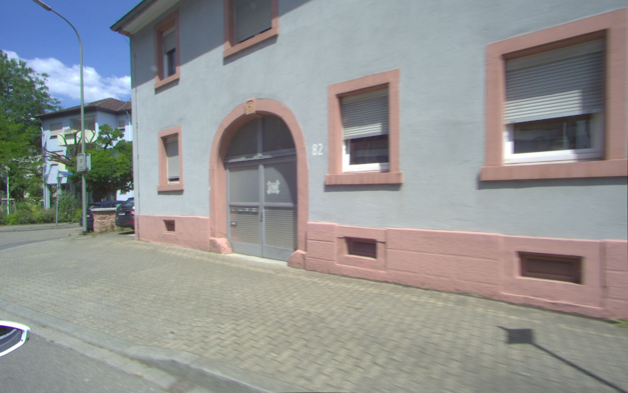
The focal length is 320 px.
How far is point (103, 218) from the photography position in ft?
45.2

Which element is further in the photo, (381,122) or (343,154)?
(343,154)

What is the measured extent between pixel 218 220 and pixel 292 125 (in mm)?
3272

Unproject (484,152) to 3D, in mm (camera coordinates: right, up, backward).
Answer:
(2270, 644, -4289)

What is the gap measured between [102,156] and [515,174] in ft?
79.3

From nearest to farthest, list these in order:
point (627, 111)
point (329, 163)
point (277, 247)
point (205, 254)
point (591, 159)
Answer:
1. point (627, 111)
2. point (591, 159)
3. point (329, 163)
4. point (277, 247)
5. point (205, 254)

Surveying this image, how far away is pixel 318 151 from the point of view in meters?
6.02

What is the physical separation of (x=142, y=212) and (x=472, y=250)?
33.0 ft

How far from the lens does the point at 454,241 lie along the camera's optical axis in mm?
4451

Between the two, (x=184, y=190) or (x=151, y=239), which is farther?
(x=151, y=239)

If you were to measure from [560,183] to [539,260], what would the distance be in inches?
36.5

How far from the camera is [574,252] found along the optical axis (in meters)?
3.66

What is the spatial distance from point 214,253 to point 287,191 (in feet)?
8.60

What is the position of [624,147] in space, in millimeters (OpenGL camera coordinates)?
(3346, 566, -3469)

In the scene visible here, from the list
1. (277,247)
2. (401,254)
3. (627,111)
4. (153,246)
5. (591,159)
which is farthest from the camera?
(153,246)

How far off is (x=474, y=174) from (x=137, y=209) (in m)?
10.4

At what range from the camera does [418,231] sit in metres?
4.78

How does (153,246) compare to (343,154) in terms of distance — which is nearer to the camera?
(343,154)

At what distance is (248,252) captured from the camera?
25.6 ft

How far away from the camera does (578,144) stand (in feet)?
13.3

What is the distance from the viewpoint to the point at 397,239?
16.4ft

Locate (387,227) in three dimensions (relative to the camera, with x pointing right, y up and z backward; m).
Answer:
(1.17, -0.38, -5.15)

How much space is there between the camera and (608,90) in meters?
3.55
